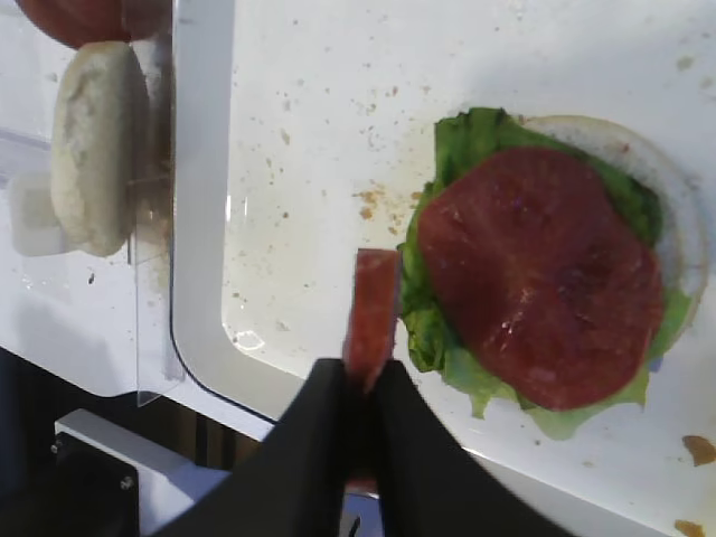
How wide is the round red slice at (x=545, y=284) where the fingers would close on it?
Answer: approx. 6.1 cm
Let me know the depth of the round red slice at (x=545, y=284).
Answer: approx. 16.7 cm
